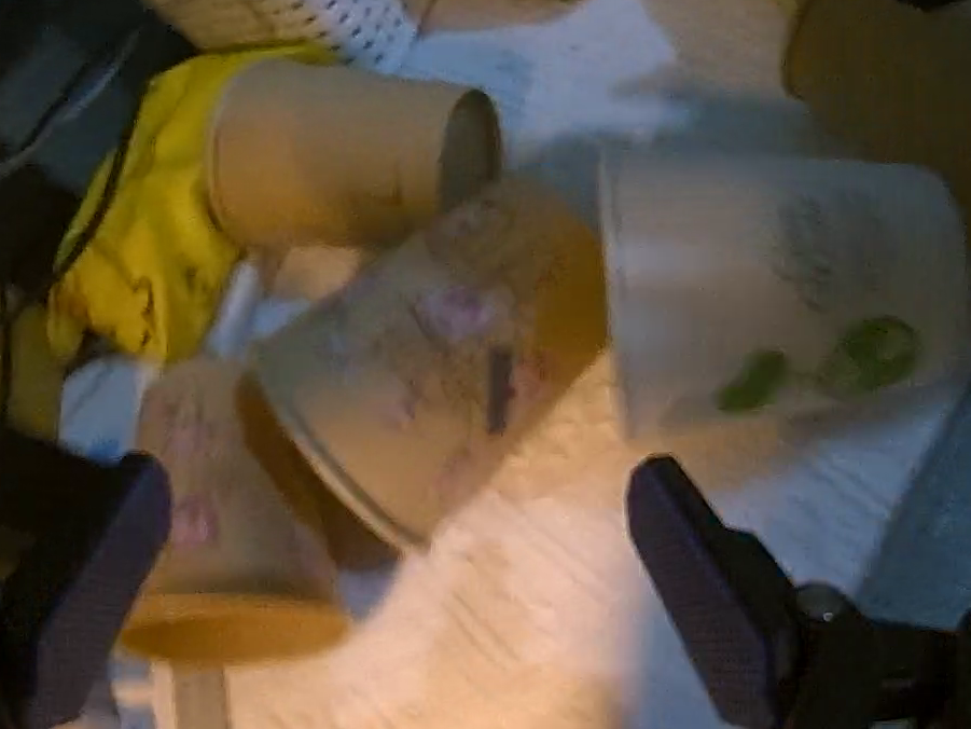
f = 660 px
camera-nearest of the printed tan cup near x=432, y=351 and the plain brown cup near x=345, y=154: The printed tan cup
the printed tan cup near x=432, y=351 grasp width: 6 centimeters
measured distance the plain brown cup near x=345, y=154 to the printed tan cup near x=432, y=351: 8 centimeters
